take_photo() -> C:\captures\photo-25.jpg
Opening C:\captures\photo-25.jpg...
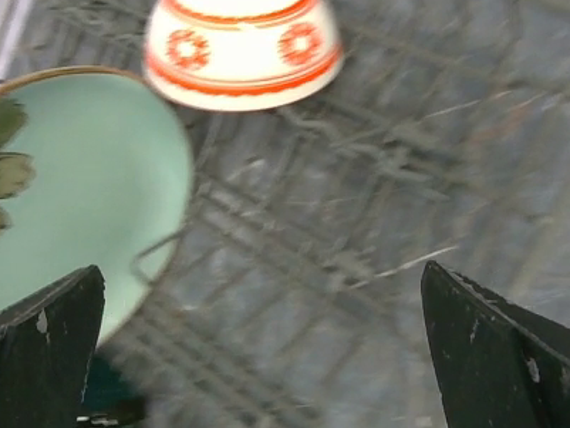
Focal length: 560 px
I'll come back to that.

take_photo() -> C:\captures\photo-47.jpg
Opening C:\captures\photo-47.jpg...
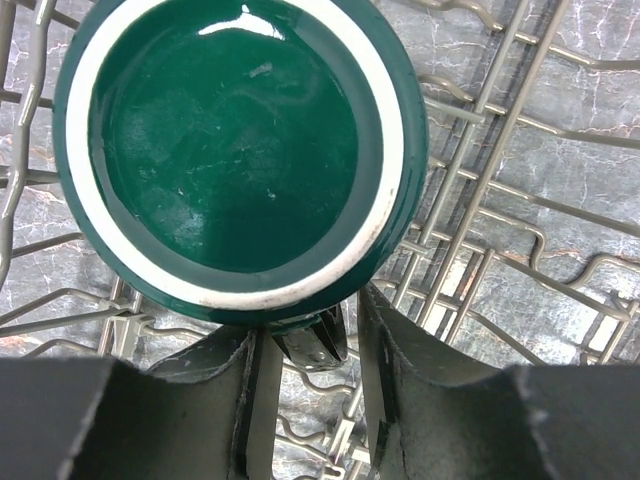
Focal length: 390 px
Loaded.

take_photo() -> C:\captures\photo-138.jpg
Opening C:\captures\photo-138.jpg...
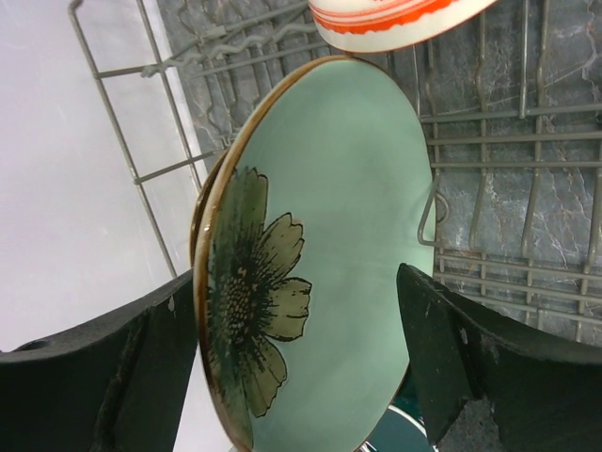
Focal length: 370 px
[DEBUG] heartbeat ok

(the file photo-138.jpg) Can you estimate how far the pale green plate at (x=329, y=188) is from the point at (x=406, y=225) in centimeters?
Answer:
8.4
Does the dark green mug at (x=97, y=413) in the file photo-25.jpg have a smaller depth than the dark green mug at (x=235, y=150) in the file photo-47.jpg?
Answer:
no
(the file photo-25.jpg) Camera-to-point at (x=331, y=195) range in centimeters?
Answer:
34.8
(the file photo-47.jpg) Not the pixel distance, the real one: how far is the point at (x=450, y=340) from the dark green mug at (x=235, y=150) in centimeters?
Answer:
14.3
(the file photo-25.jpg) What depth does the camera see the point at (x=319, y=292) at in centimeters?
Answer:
34.9
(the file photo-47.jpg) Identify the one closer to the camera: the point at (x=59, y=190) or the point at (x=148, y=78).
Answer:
point at (x=148, y=78)
